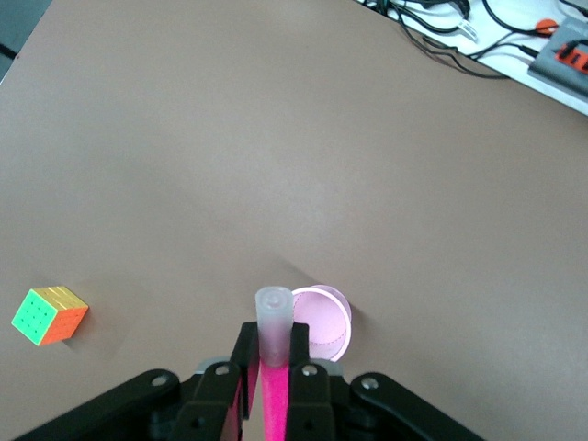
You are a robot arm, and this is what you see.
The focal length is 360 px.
Prompt: Work out how far the coloured cube at pixel x=50, y=316 is from the camera's viewpoint. [centimetres]
Response: 51.0 cm

Prompt: How wide should I open the fingers to get around the coloured cube at pixel x=50, y=316? [centimetres]
Response: 8.6 cm

